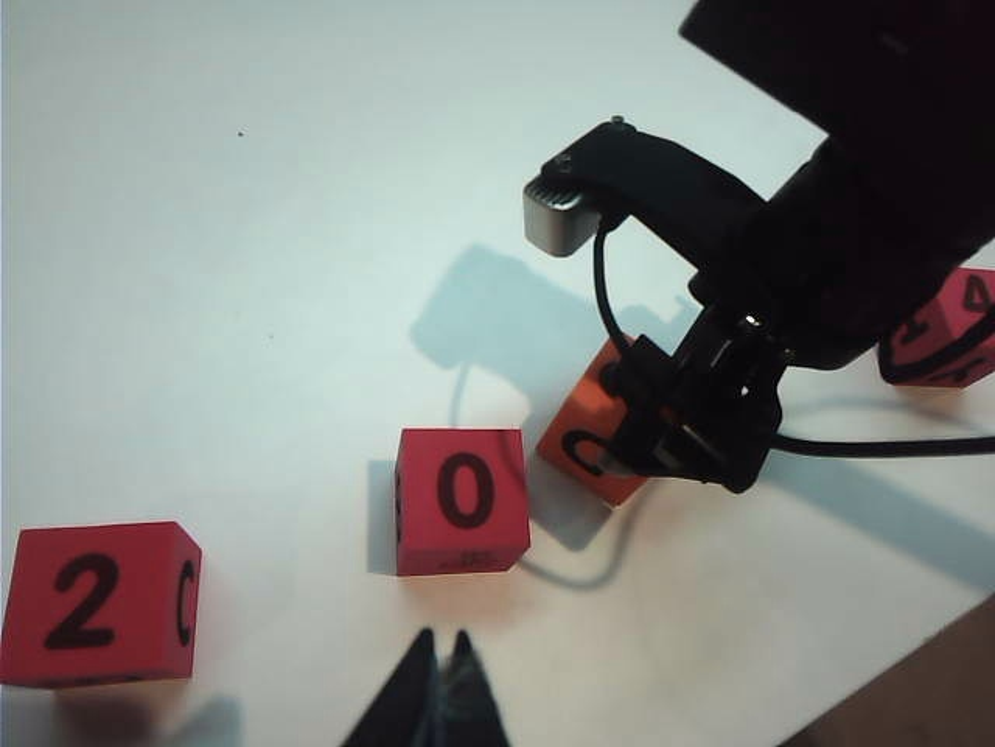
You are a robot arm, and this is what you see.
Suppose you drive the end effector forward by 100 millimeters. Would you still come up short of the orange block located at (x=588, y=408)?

Yes.

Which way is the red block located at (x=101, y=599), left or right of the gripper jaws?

Left for the red block located at (x=101, y=599).

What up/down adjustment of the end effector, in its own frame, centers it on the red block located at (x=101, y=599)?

The TCP, moving up or down in the gripper's own frame to center on the red block located at (x=101, y=599), needs to go 10.5 centimeters down.

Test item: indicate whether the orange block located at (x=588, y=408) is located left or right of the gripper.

Confirmed: right.

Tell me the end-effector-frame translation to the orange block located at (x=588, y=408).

It's 4.1 centimeters right, 8.0 centimeters down and 19.4 centimeters forward in the gripper's frame.

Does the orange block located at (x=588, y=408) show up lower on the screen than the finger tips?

No.

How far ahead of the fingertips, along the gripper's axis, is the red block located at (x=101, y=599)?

Something like 10.9 centimeters.

